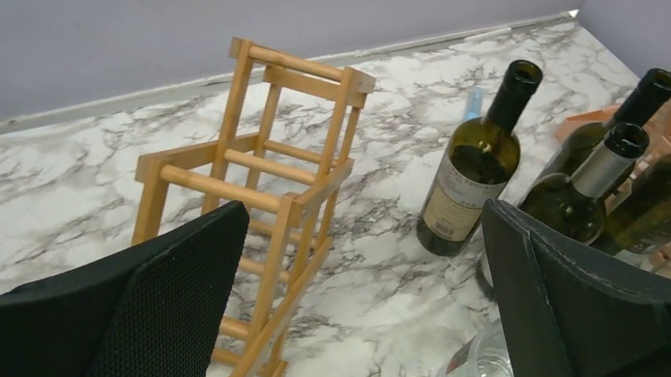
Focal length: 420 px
(1) Along the approach axis, how far is the green wine bottle located at x=563, y=200 ahead of the jaws? Give it in mm. Number only.
Solution: 126
(2) What's the approach distance from the fingertips to the white label located at x=457, y=199? Give it in mm. Number only.
Solution: 169
(3) Which direction, left or right, aligns the end effector with the green wine bottle located at x=563, y=200?
Solution: right
